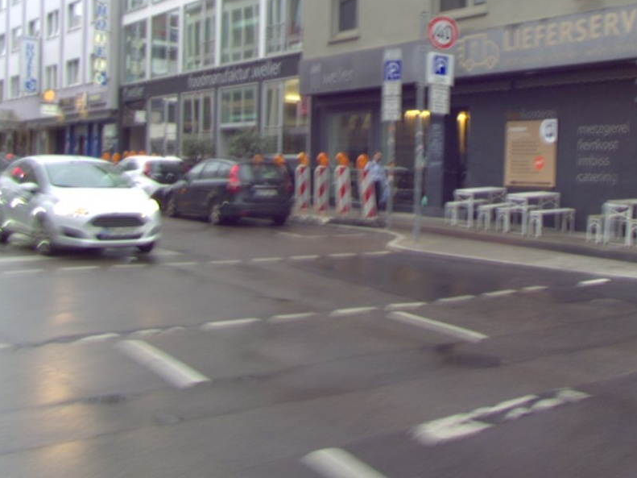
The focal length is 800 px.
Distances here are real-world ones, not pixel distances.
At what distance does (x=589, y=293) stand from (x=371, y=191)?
1015cm

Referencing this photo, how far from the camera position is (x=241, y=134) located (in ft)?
85.7

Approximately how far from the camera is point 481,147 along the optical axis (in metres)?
18.9

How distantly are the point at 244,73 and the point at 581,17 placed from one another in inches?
571

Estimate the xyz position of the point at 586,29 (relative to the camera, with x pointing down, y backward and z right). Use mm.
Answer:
(-4029, -15407, 5377)

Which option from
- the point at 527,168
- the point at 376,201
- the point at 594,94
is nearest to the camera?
the point at 594,94

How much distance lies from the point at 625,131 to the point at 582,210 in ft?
6.09

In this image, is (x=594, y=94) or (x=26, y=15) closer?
(x=594, y=94)

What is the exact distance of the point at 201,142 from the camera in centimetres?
2904

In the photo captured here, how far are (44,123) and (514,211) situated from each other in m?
34.5

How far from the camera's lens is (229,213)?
17803 mm

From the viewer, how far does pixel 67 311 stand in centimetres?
820

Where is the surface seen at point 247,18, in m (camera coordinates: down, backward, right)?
(-7.91, -29.68, -2.59)

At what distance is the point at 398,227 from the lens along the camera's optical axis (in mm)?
17787

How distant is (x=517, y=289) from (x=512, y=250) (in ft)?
13.8

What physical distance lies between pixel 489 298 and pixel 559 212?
7535mm

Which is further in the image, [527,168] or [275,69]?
[275,69]

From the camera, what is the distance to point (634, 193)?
15452mm

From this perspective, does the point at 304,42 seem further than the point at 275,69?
No

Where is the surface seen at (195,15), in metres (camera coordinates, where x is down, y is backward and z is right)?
(-8.63, -32.16, -4.91)

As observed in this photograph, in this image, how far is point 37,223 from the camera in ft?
40.4

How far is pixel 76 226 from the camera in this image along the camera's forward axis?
38.4 ft

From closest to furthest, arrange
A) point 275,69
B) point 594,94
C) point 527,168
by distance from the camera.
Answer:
point 594,94 < point 527,168 < point 275,69
